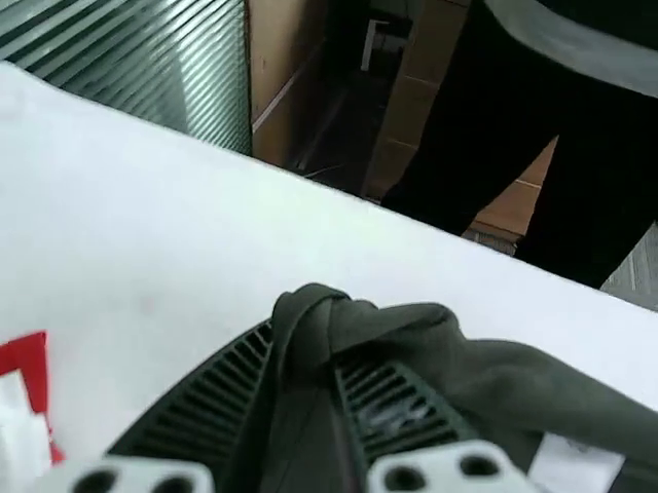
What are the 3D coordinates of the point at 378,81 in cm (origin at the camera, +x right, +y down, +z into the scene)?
(20.9, -70.3, 197.2)

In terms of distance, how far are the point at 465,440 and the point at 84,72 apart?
73.7 centimetres

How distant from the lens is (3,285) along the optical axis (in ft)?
1.058

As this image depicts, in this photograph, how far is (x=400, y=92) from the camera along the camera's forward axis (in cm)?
119.2

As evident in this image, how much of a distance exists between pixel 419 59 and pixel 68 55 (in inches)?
30.32

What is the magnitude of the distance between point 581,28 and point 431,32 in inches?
23.90

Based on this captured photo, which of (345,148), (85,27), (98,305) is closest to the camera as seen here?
(98,305)

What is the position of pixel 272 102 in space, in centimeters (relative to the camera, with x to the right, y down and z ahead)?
(-16.7, -42.8, 137.0)

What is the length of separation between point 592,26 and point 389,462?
56.7 centimetres

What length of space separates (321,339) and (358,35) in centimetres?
189.9

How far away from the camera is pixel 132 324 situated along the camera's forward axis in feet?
1.056

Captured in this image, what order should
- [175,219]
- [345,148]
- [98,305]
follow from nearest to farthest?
[98,305] → [175,219] → [345,148]

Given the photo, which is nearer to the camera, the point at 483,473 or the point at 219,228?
the point at 483,473

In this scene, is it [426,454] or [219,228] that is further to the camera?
[219,228]

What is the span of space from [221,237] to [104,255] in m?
0.087

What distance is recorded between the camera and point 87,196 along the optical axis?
0.378 m

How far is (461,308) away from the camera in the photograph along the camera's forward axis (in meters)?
0.373

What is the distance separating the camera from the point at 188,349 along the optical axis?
0.318m

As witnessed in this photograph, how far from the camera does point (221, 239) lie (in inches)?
14.76

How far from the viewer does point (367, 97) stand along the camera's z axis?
6.239 ft

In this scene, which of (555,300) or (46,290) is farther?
(555,300)

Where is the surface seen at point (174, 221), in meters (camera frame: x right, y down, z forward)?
(-0.126, -0.021, 0.378)

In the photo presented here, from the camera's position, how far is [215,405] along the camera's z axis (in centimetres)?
9.1
